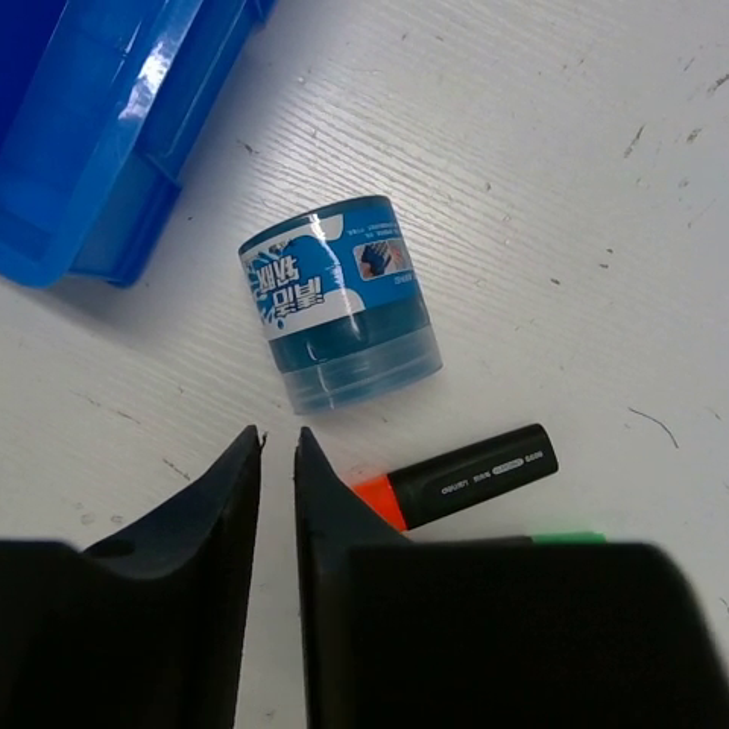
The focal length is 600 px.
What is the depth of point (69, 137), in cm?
27.3
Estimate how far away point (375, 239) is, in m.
0.21
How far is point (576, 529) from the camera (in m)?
0.27
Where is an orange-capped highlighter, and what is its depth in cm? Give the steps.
Pixel: (412, 497)
Opposite edges: (448, 452), (467, 507)
Span in the image = sqrt((467 - 448)^2 + (507 - 452)^2) = 58 px
Real span ≈ 2.5 cm
Distance from the camera = focal length * real span / span in the image = 600 * 2.5 / 58 = 25.9 cm
